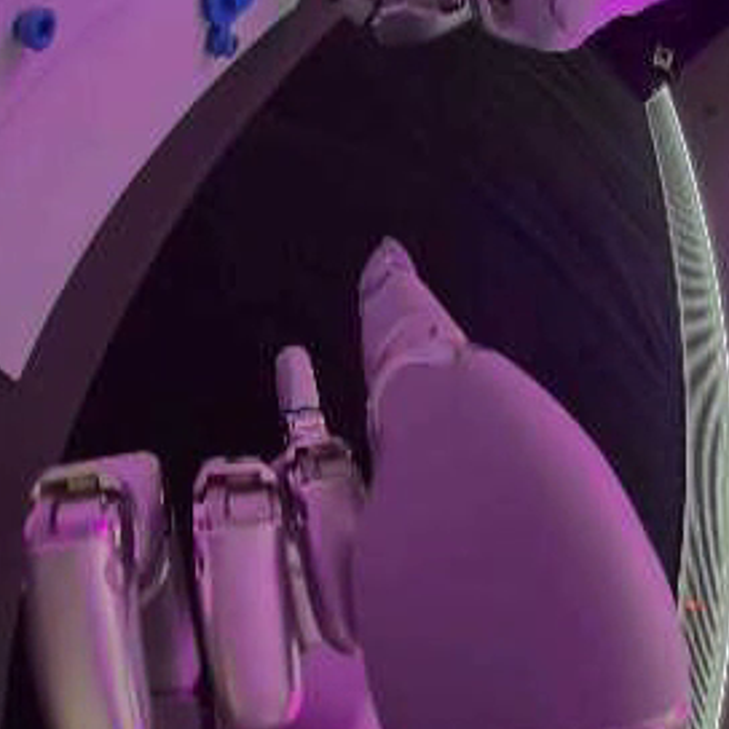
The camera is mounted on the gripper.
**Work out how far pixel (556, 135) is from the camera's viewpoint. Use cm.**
126 centimeters

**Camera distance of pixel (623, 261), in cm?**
122 centimeters

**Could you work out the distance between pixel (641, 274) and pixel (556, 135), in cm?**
60 centimeters

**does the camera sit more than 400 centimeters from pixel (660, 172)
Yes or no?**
No

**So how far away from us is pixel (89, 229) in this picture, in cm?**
20 centimeters

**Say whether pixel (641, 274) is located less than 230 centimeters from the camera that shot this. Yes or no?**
Yes

